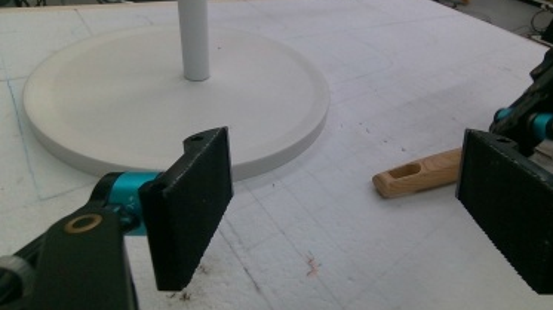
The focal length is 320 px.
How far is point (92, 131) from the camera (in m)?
0.190
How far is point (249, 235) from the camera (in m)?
0.164
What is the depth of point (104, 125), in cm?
19.6
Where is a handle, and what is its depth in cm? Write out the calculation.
Pixel: (430, 172)
Endpoints: (415, 160), (422, 189)
Size in pixels = sqrt((422 - 415)^2 + (189 - 160)^2) = 30 px
Actual size: about 1.9 cm
Depth = focal length * actual size / size in pixels = 320 * 1.9 / 30 = 20.3 cm
